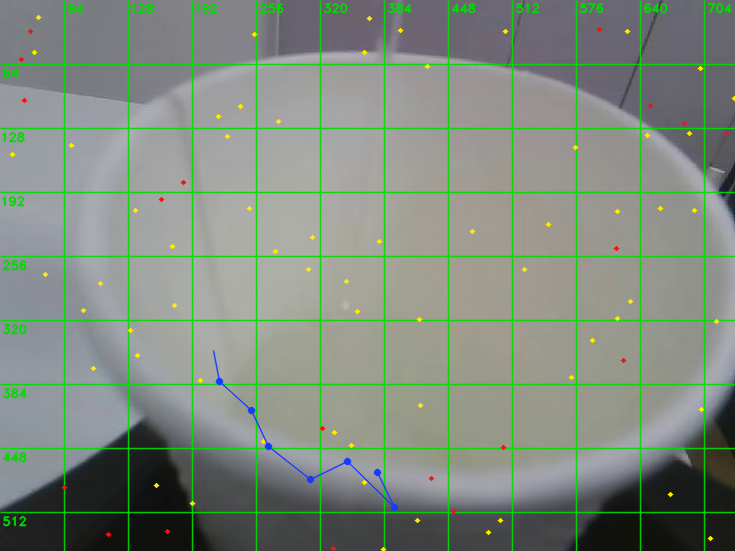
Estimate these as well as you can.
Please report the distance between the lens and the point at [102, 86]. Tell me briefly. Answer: Close to 73.1cm.
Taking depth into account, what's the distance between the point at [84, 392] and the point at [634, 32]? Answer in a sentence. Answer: The distance is about 148.2cm.
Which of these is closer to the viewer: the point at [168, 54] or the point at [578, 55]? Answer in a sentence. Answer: The point at [168, 54] is the nearer one.
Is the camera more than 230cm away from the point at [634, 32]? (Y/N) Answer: N
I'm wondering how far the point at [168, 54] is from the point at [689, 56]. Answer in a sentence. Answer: I get 119.8cm.
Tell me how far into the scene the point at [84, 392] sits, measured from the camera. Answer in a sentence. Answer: The camera is 25.0cm from the point at [84, 392].
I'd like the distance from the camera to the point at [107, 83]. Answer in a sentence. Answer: I'd say 73.2cm.
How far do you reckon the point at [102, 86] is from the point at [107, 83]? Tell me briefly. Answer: Close to 0.7cm.
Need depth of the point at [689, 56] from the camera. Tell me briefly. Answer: 134.3cm from the camera.
